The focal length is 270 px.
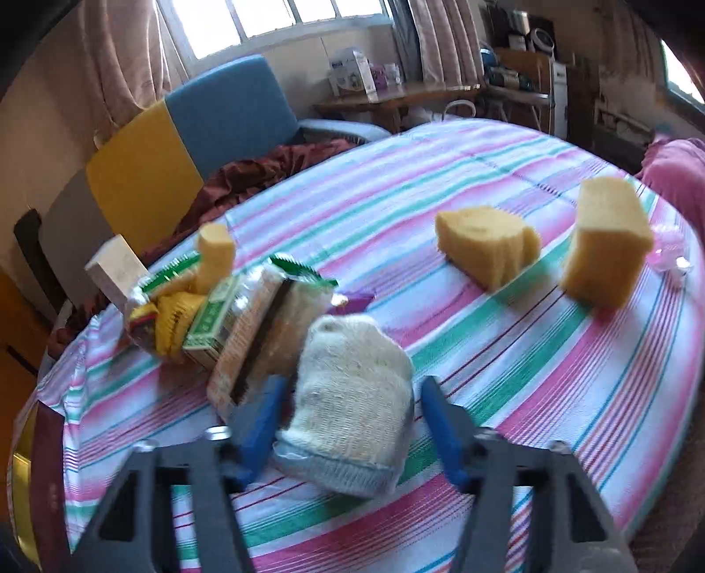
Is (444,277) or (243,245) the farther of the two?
(243,245)

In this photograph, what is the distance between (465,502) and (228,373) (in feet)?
0.467

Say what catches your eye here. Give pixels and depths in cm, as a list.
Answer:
- green box (209, 326): 17.2 cm
- cracker packet (251, 335): 14.1 cm
- striped tablecloth (551, 362): 12.1 cm
- rolled-up knit sock (353, 406): 8.7 cm

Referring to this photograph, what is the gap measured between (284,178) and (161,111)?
0.584 metres

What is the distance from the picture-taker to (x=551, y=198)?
0.706 feet

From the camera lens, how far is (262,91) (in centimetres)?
65.0

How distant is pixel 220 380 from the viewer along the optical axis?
0.479 ft

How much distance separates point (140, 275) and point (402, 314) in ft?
1.017

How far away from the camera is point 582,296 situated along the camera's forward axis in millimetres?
133

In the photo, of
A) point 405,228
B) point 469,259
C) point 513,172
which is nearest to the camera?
point 469,259

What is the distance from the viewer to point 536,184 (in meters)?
0.236

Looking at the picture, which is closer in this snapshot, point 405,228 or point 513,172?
point 405,228

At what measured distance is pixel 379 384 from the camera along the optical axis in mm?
93

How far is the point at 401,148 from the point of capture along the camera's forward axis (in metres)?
0.371

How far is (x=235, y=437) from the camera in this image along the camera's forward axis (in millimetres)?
74

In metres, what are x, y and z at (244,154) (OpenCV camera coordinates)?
(-0.348, -0.499, 0.732)

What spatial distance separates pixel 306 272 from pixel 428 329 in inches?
3.13

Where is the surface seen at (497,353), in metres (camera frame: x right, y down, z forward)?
(0.082, 0.026, 0.136)
